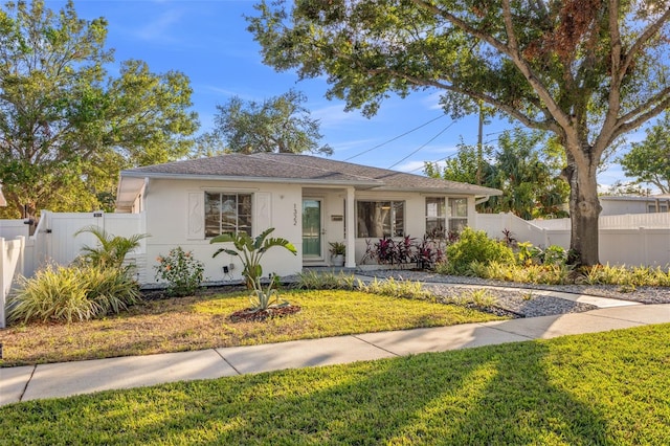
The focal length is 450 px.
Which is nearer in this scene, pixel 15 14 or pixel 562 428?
pixel 562 428

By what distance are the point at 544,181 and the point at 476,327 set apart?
835 inches

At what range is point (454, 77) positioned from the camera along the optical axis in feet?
41.5

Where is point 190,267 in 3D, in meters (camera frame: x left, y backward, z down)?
(3.25, -10.10, 1.00)

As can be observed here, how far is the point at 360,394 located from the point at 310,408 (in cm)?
48

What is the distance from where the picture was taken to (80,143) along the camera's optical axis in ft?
63.3

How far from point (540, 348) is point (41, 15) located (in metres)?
23.1

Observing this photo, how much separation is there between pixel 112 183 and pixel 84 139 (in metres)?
4.41

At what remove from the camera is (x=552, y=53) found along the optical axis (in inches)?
437

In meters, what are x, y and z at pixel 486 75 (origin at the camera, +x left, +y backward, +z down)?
(-4.11, -12.26, -4.00)

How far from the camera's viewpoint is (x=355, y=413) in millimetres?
3246

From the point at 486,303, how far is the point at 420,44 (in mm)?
8142

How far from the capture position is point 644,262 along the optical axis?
41.9 ft

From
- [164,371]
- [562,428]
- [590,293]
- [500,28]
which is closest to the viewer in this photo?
[562,428]

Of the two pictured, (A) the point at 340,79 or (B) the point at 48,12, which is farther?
(B) the point at 48,12

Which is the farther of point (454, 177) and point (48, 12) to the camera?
point (454, 177)

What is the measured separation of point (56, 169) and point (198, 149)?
13442 mm

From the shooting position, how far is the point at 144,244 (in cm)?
1089

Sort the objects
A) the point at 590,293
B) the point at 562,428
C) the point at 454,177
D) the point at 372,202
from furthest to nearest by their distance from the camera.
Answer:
the point at 454,177 → the point at 372,202 → the point at 590,293 → the point at 562,428

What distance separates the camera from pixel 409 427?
3.02 metres

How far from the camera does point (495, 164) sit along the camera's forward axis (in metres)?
25.4

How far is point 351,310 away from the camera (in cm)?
720

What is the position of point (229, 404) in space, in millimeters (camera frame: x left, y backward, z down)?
(795, -3410, 1373)
